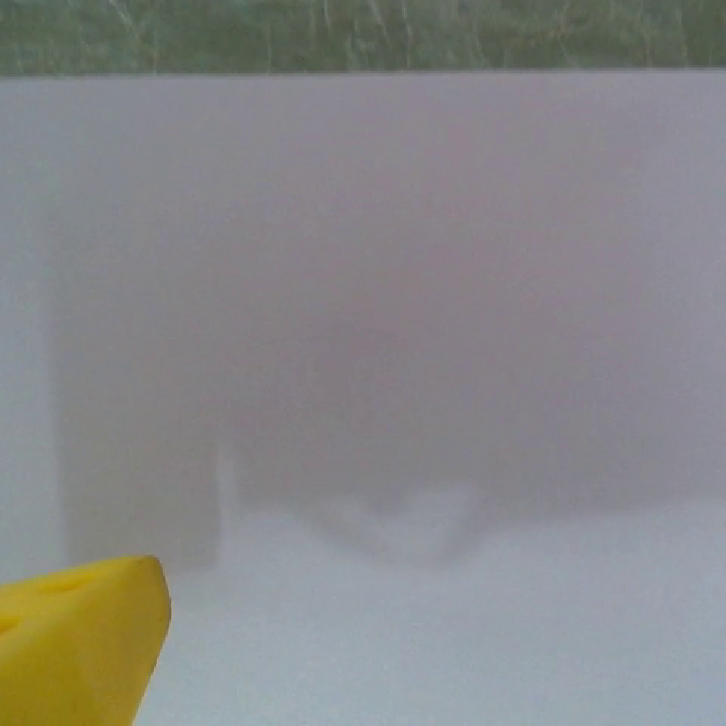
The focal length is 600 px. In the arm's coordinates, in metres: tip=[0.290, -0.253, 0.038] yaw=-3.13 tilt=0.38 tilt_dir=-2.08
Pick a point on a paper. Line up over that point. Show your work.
Paper: pixel (372, 348)
Spot straight below the gripper: (424, 524)
Error right in the picture: about -0.009 m
Error up in the picture: about 0.035 m
Picture right, in the arm's axes = (cos(yaw), sin(yaw)) = (cos(-3.13), sin(-3.13)) = (-1.000, -0.012)
Picture up, in the arm's axes = (-sin(yaw), cos(yaw)) = (0.012, -1.000)
Move = error right * picture right + error up * picture up = -0.009 * (-1.000, -0.012) + 0.035 * (0.012, -1.000) = (0.009, -0.035) m
Goal = tip + move = (0.290, -0.253) + (0.009, -0.035) = (0.299, -0.288) m
Distance to move = sqrt(0.009^2 + (-0.035)^2) = 0.036 m
Lined up already (within 0.02 m)? 0.036 >= 0.02, so no
